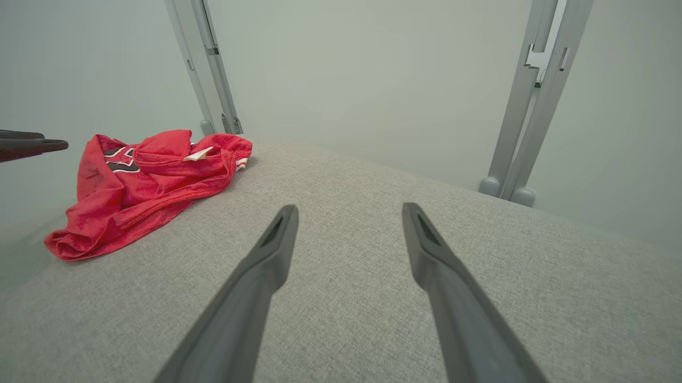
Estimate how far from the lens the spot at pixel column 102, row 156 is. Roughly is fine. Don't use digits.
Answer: three hundred twenty-four millimetres
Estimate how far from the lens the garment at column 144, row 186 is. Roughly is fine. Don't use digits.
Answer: three hundred nine millimetres
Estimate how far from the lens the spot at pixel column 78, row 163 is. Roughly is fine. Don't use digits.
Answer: seven hundred seventy-four millimetres
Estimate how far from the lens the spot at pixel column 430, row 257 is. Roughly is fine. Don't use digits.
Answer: eighty-two millimetres
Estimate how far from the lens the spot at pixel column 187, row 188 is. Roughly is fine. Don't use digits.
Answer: three hundred eleven millimetres
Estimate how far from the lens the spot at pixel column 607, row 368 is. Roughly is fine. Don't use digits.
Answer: one hundred forty-four millimetres
